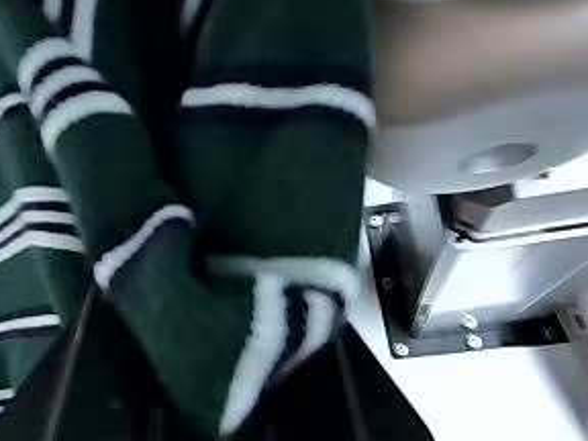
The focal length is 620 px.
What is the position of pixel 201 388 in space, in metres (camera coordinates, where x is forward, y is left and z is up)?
(0.059, 0.009, -0.016)

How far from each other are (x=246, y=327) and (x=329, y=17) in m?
0.033

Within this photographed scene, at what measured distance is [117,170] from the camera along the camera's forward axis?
64 mm

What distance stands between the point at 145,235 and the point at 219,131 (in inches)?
0.52

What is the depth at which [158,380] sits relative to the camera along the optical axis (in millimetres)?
60

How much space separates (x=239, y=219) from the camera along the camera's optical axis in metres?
0.062

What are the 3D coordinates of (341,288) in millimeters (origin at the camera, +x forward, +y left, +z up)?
(63, -5, -7)

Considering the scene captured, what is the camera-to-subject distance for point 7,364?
0.140 meters

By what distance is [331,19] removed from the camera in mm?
65

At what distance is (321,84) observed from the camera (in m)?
0.064

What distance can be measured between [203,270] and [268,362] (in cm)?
1.1

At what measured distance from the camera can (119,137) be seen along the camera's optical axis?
0.065m

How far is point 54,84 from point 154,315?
0.029m

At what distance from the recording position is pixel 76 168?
0.210 ft

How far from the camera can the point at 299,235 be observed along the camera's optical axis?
0.061 m

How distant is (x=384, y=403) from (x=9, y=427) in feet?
0.119

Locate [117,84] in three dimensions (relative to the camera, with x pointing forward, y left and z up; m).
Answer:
(0.070, 0.021, 0.016)
